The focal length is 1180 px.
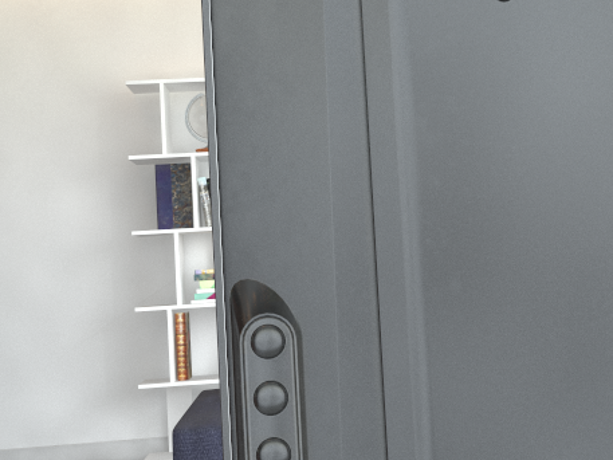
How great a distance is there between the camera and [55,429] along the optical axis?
5.98m

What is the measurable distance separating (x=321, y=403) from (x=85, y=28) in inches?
229

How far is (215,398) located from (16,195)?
2.76 meters

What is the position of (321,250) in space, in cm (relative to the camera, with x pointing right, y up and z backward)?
(1, -1, -45)

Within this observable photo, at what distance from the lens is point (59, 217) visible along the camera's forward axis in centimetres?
602

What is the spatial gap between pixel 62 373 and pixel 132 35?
1704mm

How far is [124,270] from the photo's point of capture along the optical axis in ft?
19.7

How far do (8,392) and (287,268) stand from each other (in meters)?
5.76

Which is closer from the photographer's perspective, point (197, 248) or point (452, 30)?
point (452, 30)

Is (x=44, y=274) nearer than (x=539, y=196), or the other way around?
(x=539, y=196)

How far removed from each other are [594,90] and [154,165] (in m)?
5.44

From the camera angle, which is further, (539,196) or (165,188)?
(165,188)

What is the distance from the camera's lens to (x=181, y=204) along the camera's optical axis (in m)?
5.79

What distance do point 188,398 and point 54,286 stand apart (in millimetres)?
859

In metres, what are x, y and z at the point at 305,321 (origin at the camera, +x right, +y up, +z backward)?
(0.00, -0.03, -0.45)

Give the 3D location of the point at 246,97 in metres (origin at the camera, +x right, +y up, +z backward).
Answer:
(-0.02, 0.05, -0.46)

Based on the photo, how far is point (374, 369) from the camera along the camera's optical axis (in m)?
0.45

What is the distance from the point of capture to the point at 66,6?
6.05 meters

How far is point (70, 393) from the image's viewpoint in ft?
19.6

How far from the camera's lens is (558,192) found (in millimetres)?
440

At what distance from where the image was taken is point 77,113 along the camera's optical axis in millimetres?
6035
